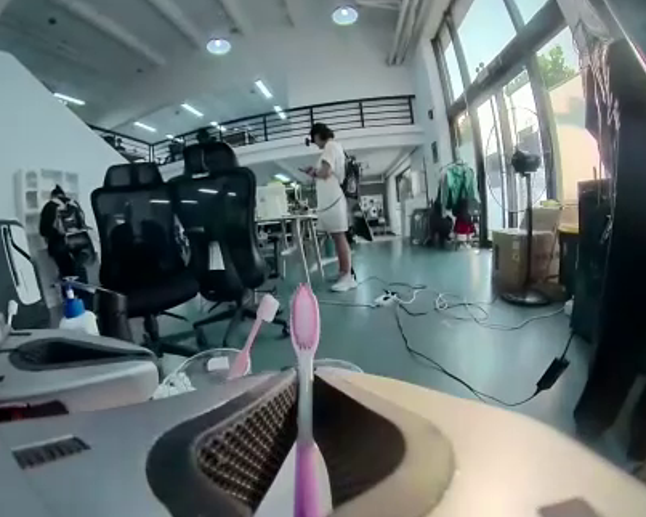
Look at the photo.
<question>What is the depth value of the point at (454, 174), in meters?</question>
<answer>3.773 meters</answer>
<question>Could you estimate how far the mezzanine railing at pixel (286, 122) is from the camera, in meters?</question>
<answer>5.861 meters</answer>
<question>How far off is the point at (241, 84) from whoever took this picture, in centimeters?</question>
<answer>562.1 centimeters</answer>
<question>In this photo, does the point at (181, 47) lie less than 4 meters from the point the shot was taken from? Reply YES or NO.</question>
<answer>NO</answer>
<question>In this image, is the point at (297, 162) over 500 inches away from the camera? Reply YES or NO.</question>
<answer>NO</answer>
